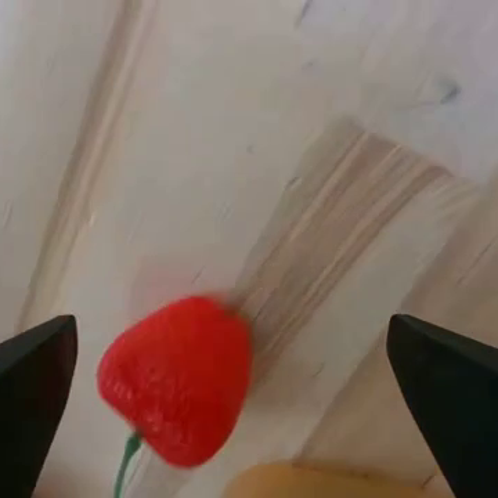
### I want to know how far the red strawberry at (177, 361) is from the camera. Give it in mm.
~111 millimetres.

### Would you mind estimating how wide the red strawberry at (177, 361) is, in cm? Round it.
~4 centimetres.

